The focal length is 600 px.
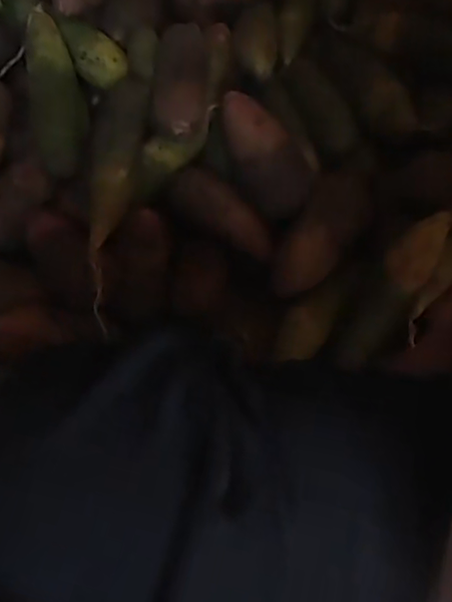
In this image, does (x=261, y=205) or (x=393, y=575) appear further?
(x=261, y=205)

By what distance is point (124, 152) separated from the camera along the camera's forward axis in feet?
2.198

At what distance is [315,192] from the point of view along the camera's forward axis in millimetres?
713

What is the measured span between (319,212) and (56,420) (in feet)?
1.706

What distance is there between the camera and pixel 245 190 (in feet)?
2.381

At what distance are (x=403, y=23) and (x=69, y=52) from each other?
42.1 centimetres

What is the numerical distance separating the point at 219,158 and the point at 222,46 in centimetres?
13.8

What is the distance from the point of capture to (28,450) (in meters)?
0.249

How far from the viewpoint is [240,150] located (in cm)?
70.6

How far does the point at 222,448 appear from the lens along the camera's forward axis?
26.6cm

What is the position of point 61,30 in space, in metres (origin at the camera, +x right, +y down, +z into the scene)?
(-0.204, -0.334, 0.761)

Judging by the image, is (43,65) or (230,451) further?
(43,65)

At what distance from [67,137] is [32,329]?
0.236 metres

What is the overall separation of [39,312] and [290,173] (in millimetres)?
327

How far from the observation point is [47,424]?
25.3 cm

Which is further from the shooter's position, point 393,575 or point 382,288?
point 382,288

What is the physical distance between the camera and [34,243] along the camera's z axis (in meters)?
0.713

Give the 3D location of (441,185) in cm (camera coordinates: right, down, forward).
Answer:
(23.4, -12.5, 67.5)

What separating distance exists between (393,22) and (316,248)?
321mm

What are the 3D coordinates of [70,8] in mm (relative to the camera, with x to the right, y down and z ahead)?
(-193, -362, 766)

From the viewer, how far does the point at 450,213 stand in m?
0.664
